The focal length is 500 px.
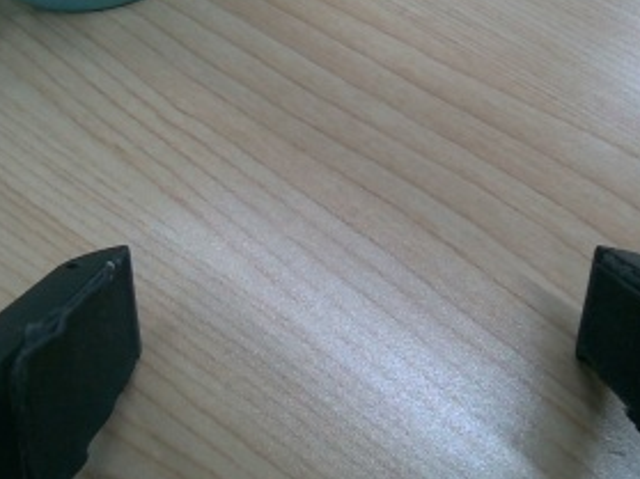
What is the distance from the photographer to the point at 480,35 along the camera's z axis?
0.465ft

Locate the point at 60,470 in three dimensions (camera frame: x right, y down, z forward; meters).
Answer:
(-0.034, 0.031, 0.065)

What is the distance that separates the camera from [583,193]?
0.12 metres

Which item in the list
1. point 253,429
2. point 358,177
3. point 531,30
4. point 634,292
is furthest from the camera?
point 531,30

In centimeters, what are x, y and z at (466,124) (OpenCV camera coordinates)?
(3.7, -2.9, 12.7)

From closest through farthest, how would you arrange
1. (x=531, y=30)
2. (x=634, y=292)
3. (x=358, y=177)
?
(x=634, y=292) → (x=358, y=177) → (x=531, y=30)

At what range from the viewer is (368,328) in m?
0.10

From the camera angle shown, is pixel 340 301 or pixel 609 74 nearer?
pixel 340 301

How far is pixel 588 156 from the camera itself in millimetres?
122

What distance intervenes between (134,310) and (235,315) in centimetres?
2.3

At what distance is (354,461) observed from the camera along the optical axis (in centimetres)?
9.1

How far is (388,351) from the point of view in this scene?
0.10 metres

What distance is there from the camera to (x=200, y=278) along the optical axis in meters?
0.11

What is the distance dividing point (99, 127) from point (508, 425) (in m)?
0.12

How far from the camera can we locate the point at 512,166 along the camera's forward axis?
0.12m

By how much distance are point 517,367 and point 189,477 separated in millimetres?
66

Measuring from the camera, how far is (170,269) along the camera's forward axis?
4.26 inches

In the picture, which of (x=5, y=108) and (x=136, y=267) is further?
(x=5, y=108)

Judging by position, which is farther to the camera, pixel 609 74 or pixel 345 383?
pixel 609 74

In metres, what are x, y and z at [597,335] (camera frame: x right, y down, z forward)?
(0.046, 0.016, 0.083)

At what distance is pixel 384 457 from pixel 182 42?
0.12m
